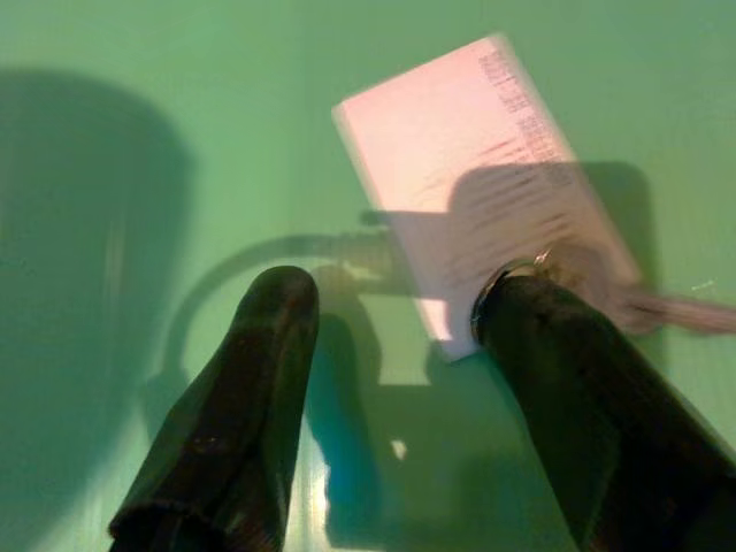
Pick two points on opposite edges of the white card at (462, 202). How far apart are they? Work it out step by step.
Real span ~ 5.1 cm
Opposite edges: (395, 232), (572, 154)
Span in the image = sqrt((572 - 395)**2 + (232 - 154)**2) = 193 px
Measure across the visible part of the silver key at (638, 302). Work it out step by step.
Real span ~ 4.3 cm
Opposite edges: (537, 260), (710, 333)
Span in the image = sqrt((710 - 537)**2 + (333 - 260)**2) = 188 px
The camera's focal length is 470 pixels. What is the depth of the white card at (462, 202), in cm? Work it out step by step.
Distance from the camera = focal length * real span / span in the image = 470 * 5.1 / 193 = 12.4 cm
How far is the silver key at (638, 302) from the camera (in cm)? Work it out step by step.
Distance from the camera = focal length * real span / span in the image = 470 * 4.3 / 188 = 10.8 cm
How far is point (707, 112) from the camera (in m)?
0.125
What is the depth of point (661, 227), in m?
0.116
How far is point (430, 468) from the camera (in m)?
0.104
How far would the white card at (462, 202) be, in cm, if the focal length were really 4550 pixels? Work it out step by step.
Distance from the camera = focal length * real span / span in the image = 4550 * 5.1 / 193 = 120.2 cm
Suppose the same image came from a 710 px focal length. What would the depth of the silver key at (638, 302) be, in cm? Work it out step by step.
Distance from the camera = focal length * real span / span in the image = 710 * 4.3 / 188 = 16.2 cm
